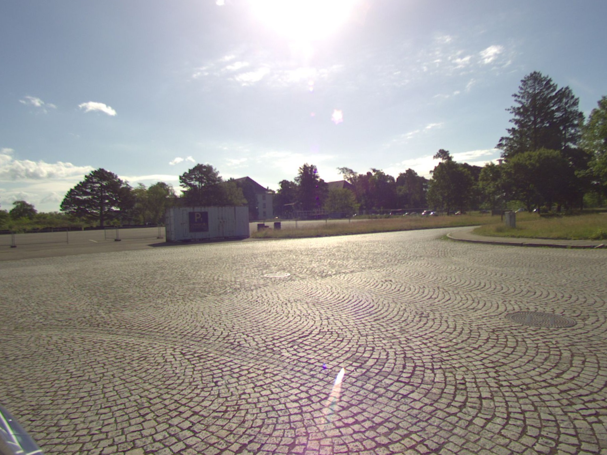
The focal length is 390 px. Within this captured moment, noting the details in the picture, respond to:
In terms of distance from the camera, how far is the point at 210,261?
1546 cm

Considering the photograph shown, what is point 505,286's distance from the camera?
782cm

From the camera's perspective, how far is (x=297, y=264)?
1290 cm

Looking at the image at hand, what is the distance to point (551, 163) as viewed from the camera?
210 ft

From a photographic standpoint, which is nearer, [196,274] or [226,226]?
[196,274]

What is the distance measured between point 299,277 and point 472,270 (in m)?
4.42

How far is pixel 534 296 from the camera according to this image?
668 centimetres

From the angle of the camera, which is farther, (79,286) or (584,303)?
(79,286)

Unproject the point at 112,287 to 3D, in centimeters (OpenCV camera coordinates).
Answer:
(-477, 144, 1000)

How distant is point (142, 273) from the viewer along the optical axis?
12.7m

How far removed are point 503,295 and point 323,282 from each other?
154 inches

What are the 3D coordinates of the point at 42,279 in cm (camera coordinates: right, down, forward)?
(-782, 152, 1205)

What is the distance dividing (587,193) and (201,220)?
79288 mm

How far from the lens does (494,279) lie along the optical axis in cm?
847

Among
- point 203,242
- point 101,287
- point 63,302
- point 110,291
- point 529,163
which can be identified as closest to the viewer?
point 63,302

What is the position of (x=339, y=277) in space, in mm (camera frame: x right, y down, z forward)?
(903, 1208, 9789)

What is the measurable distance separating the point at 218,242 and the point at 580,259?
80.8 feet

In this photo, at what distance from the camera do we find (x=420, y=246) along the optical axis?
19.1 metres

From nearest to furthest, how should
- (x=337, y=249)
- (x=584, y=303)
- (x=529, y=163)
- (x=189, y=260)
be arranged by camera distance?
1. (x=584, y=303)
2. (x=189, y=260)
3. (x=337, y=249)
4. (x=529, y=163)

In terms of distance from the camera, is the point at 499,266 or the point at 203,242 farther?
the point at 203,242

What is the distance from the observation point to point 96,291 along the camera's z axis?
9234 mm

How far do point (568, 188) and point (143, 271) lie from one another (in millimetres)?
69058

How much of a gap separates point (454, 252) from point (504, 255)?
7.54 feet
